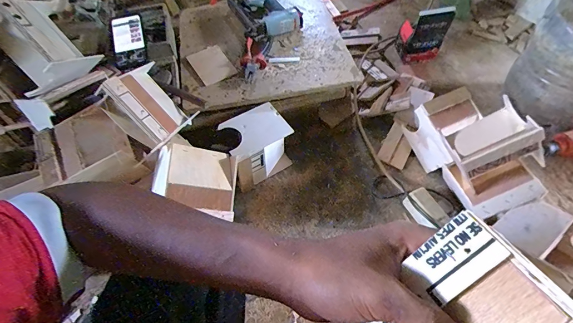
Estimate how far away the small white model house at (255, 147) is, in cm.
77.5
